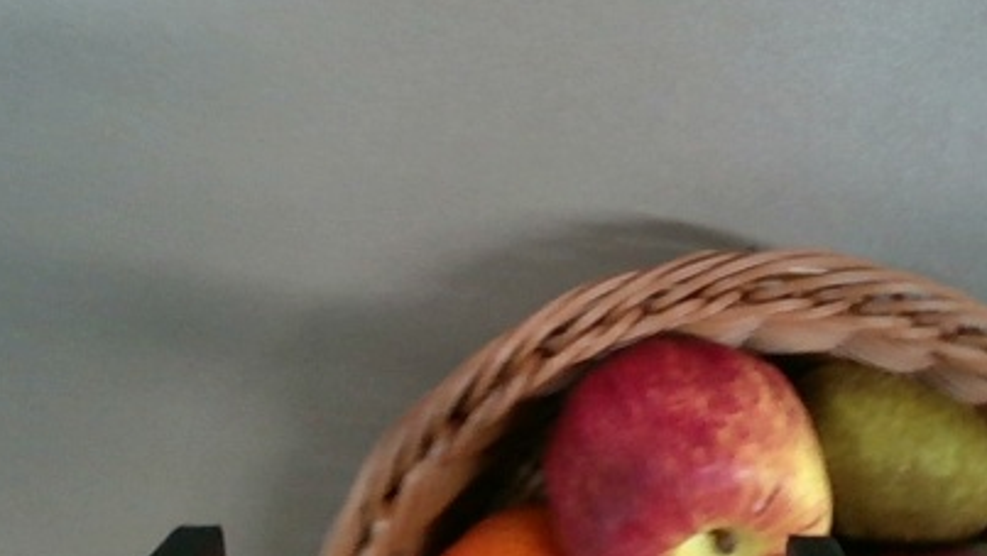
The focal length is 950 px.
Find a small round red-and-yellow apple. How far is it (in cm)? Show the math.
Position in the image: (682, 464)
Opposite edges: (553, 522), (813, 435)
Apparent size = √((813 - 553)² + (522 - 435)²) = 274 px
Physical size ≈ 6.8 cm
Depth = focal length · physical size / apparent size = 950 · 6.8 / 274 = 23.6 cm
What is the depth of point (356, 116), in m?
0.295
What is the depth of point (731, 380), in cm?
23.4
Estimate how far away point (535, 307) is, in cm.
30.9
